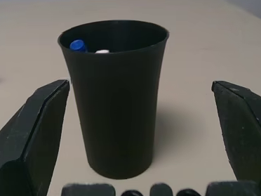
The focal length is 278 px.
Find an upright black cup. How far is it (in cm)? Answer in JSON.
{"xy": [116, 98], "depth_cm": 19.3}
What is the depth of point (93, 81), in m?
0.187
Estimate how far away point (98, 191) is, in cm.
6.1
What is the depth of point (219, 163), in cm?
23.6
